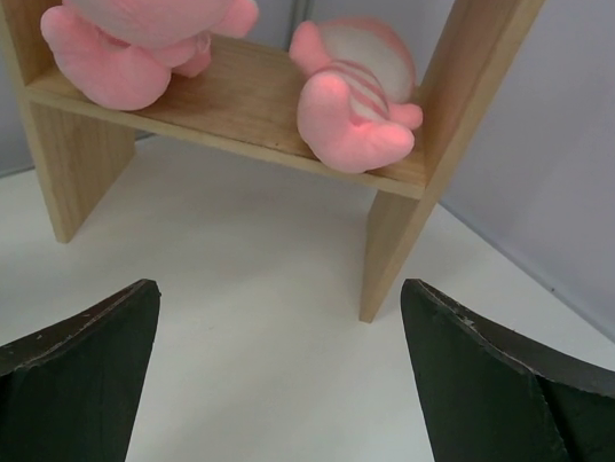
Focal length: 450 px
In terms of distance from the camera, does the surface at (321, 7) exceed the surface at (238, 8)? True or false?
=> true
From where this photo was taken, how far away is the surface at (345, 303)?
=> approx. 563 millimeters
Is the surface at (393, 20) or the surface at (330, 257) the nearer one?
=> the surface at (330, 257)
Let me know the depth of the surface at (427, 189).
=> approx. 398 millimeters
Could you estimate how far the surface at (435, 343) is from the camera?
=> approx. 119 millimeters
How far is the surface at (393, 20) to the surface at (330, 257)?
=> approx. 408 millimeters
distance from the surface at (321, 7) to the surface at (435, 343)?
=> approx. 830 millimeters
